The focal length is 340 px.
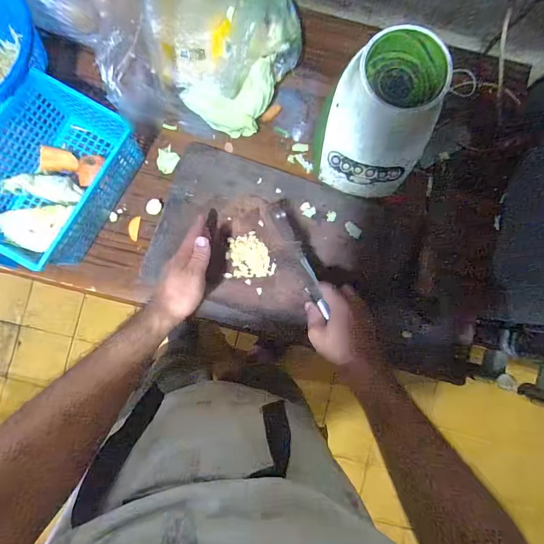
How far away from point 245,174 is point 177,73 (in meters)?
0.198

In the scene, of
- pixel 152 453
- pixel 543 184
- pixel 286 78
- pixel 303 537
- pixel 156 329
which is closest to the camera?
pixel 303 537

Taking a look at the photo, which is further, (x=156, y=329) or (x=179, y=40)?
(x=179, y=40)

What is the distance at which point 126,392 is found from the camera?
1.193 ft

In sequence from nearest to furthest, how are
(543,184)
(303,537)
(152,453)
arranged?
1. (303,537)
2. (152,453)
3. (543,184)

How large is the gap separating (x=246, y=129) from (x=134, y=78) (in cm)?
17.9

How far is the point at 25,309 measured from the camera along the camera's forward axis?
133.9 cm

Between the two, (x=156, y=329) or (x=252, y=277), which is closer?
(x=156, y=329)

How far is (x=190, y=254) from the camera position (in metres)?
0.443

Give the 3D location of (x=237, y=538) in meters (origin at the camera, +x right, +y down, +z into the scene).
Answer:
(-0.021, 0.162, 0.206)

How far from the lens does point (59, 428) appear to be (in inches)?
11.74

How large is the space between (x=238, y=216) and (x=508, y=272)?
451mm

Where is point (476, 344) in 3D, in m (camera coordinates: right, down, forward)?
(0.356, 0.125, 0.588)

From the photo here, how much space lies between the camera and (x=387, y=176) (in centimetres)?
51.3

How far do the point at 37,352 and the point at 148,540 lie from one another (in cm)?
144.3

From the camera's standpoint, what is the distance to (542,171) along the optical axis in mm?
520

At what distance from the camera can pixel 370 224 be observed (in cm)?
55.7

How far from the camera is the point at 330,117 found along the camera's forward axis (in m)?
0.476

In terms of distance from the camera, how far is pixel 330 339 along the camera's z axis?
1.428 ft

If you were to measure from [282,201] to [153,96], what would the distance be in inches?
10.49

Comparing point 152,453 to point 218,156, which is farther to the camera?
point 218,156

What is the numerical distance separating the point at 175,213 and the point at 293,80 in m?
0.313

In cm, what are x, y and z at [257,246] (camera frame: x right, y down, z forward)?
(-2.4, -4.1, 55.7)
